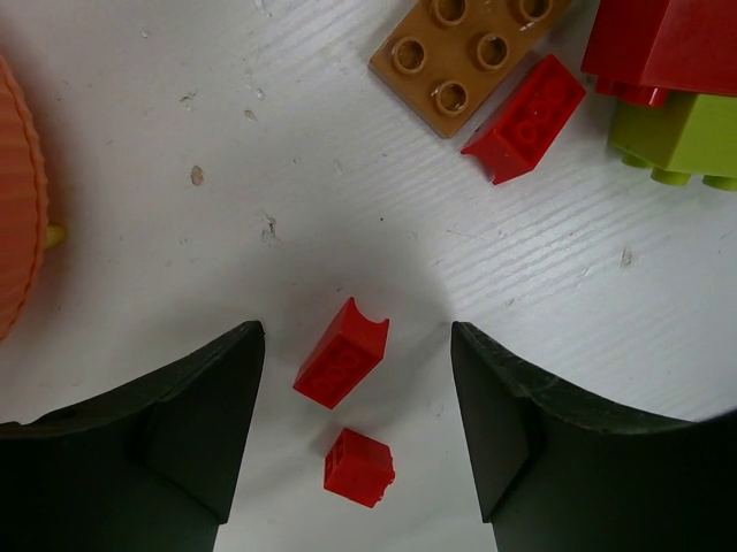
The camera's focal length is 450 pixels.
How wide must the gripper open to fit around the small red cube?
around 2.4 cm
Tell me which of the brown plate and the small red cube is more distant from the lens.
the small red cube
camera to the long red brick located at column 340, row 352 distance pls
around 13.9 cm
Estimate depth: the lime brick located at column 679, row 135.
around 11.2 cm
